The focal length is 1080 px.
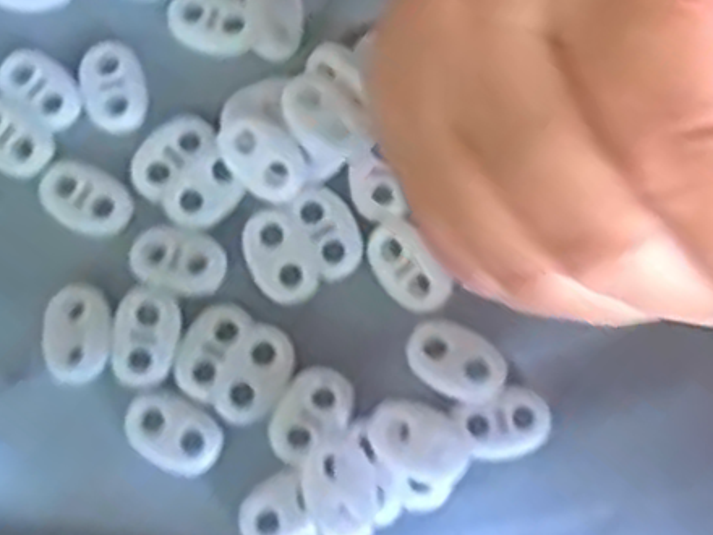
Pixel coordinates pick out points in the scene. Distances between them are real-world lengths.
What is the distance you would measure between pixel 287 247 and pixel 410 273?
0.094 ft

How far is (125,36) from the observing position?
254 mm

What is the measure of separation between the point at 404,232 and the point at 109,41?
84mm

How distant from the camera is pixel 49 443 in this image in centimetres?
23.8

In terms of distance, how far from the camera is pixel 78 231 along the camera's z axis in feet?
0.82

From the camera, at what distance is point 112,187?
0.25 meters

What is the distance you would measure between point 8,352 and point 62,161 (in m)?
0.05

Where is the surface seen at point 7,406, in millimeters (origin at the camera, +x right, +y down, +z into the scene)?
(-78, 31, 240)

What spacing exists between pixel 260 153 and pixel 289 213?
15 millimetres

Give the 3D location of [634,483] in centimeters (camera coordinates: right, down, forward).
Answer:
(6.2, 4.8, 24.7)

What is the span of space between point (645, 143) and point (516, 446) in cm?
10.8

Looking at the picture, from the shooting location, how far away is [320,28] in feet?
0.84

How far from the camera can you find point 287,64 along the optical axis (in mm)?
252

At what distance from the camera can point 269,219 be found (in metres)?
0.25

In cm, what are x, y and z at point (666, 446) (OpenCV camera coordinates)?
(7.0, 4.0, 24.8)

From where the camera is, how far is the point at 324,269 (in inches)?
9.70

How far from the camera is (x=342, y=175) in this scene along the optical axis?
0.25 meters
